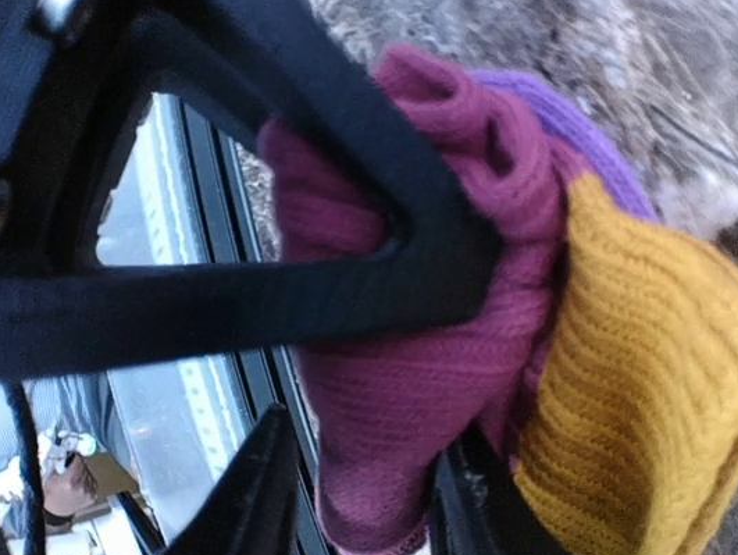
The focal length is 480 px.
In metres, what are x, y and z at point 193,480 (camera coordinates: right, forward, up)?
(-0.116, 0.284, -0.136)

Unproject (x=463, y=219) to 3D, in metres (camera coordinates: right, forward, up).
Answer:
(0.013, 0.062, 0.008)

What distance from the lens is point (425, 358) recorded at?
0.063 metres

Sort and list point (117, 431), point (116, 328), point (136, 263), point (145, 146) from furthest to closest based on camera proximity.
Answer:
point (117, 431)
point (136, 263)
point (145, 146)
point (116, 328)

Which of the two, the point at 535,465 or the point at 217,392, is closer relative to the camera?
the point at 535,465

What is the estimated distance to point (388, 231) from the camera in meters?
0.061

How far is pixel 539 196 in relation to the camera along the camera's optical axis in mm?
60

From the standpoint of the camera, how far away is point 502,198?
60 millimetres

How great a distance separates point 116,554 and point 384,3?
3.266 ft

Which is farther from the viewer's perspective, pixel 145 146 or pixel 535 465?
pixel 145 146

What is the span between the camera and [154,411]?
13.16 inches

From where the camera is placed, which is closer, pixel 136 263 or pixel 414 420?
pixel 414 420

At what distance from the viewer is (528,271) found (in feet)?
0.210

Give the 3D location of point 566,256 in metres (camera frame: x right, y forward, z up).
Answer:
(0.029, 0.065, 0.003)

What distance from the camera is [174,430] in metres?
0.294

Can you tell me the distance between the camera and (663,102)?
0.184 ft

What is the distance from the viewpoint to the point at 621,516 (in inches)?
2.40

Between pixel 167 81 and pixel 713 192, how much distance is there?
0.085 m

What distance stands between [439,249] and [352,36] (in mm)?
69

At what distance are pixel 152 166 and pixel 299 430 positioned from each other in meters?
0.160

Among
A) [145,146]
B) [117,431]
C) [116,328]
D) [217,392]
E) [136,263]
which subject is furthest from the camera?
[117,431]

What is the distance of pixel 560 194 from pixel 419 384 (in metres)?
0.033
